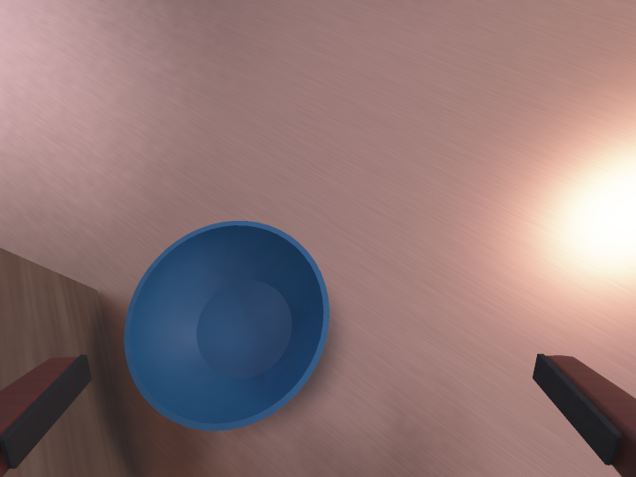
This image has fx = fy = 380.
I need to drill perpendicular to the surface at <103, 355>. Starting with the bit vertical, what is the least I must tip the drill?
90°

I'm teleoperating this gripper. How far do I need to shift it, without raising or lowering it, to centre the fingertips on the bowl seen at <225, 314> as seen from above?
5.5 cm

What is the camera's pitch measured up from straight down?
24°

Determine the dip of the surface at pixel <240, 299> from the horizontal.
0°

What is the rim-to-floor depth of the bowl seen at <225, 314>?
3.0 cm

